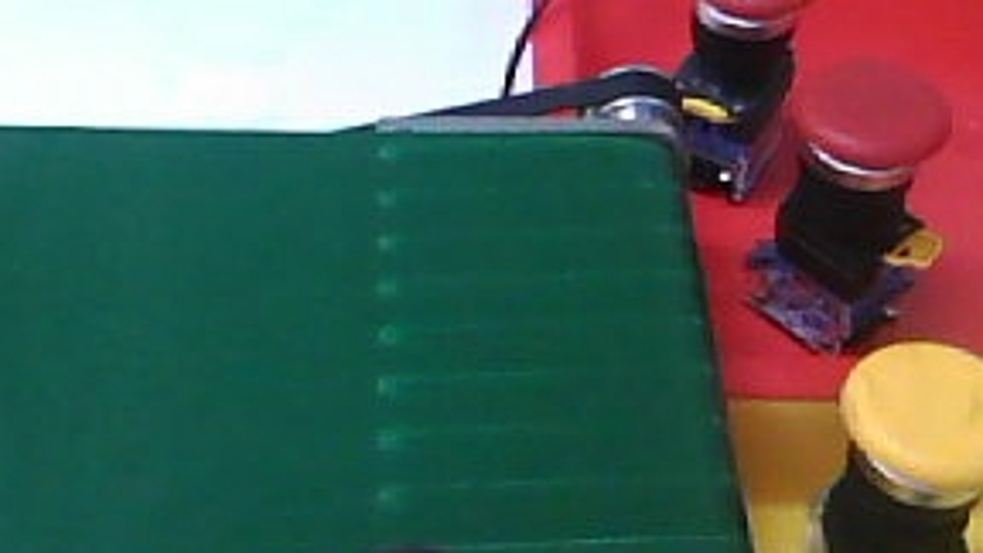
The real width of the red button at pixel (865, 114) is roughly 4 centimetres.
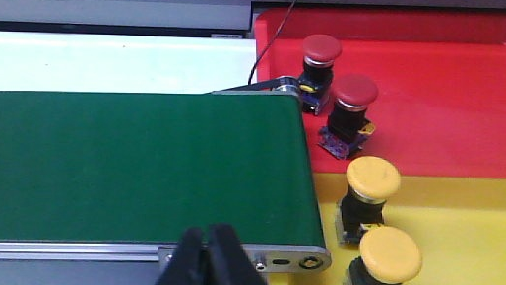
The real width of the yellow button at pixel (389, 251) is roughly 4 centimetres.
